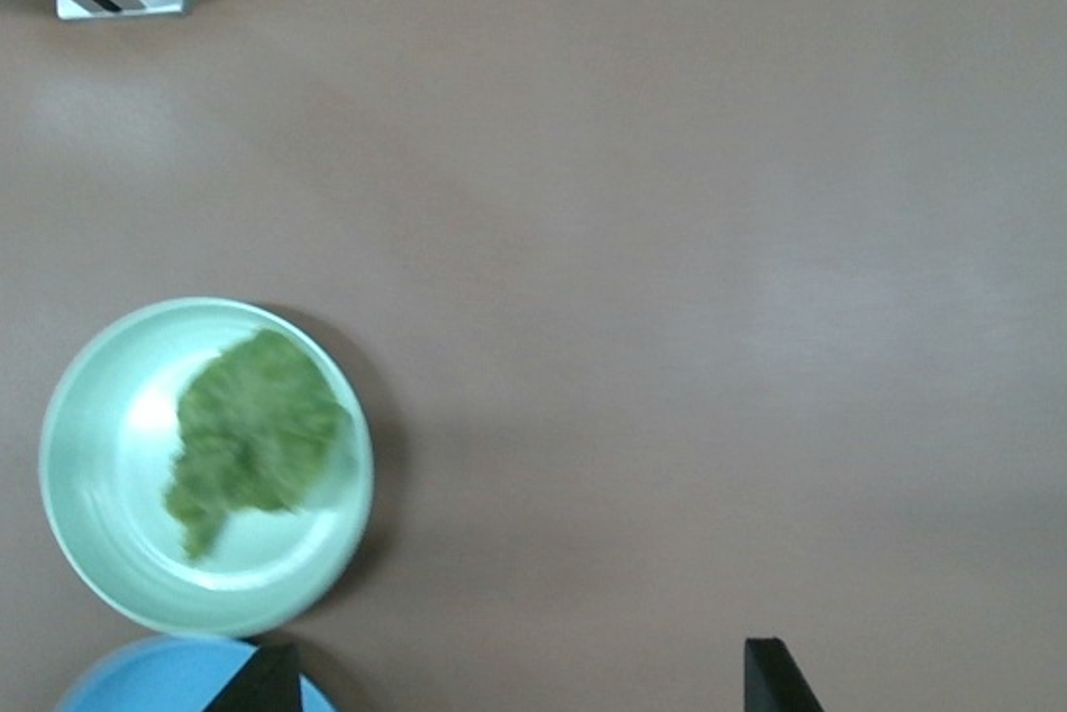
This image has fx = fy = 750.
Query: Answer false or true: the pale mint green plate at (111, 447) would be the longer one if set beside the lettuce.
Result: True
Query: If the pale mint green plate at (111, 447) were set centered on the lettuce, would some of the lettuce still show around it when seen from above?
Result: No
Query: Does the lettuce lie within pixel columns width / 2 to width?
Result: No
